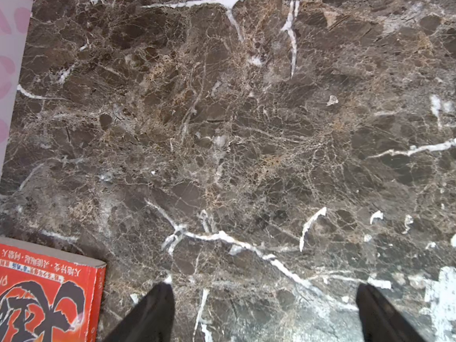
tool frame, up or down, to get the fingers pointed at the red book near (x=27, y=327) down
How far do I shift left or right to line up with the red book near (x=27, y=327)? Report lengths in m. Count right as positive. -0.233
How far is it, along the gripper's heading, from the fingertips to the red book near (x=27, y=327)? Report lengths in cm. 9.7
